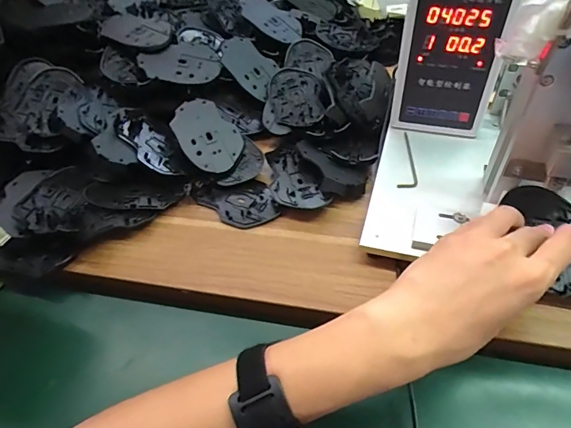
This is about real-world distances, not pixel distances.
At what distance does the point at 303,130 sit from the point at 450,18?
208 millimetres

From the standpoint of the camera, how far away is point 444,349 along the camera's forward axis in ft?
0.85

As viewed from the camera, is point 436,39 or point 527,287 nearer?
point 527,287

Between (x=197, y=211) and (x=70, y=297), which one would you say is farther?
(x=197, y=211)

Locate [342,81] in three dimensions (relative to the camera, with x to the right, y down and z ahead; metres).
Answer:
(0.079, -0.186, 0.564)

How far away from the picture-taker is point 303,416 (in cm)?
25.8

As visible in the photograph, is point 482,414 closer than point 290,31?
Yes

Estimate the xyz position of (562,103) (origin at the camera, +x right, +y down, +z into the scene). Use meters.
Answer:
(0.216, -0.086, 0.315)

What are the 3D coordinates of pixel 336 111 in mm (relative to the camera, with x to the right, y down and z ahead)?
(67, -135, 529)

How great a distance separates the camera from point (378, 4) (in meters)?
0.88

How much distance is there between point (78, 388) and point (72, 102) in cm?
35.4

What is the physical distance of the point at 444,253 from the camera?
0.931ft

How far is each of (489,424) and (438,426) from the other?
0.139 feet

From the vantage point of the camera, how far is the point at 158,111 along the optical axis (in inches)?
20.98

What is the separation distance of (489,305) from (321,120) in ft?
1.12

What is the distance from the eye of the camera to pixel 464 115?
0.49 m

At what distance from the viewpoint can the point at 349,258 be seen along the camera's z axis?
424mm

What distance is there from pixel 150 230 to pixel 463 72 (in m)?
0.40

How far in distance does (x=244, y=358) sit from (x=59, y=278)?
251mm

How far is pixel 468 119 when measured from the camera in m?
0.49

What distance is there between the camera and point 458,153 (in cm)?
48.9

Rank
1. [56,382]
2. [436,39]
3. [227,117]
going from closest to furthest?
[56,382], [436,39], [227,117]

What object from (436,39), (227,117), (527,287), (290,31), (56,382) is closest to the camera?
(527,287)
